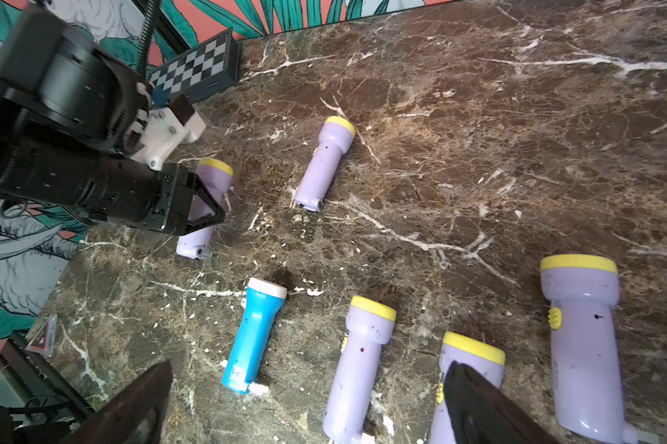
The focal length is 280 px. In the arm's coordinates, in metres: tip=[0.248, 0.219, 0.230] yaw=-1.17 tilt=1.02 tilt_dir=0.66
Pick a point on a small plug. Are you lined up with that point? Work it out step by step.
Small plug: at (208, 255)
Spot straight below the gripper: (395, 380)
Offset right in the picture ≈ -0.231 m
Offset up in the picture ≈ 0.145 m
Picture right, in the arm's axes = (cos(yaw), sin(yaw)) = (cos(-1.17), sin(-1.17)) = (0.390, -0.921)
Picture up, in the arm's axes = (-sin(yaw), cos(yaw)) = (0.921, 0.390)
Move = offset right · picture right + offset up · picture up = -0.231 · (0.390, -0.921) + 0.145 · (0.921, 0.390) = (0.043, 0.269) m
Target = tip + move = (0.248, 0.219) + (0.043, 0.269) = (0.291, 0.488) m
Distance to move = √(0.043² + 0.269²) = 0.272 m
Lined up (within 0.02 m)? 0.272 ≥ 0.02, so no
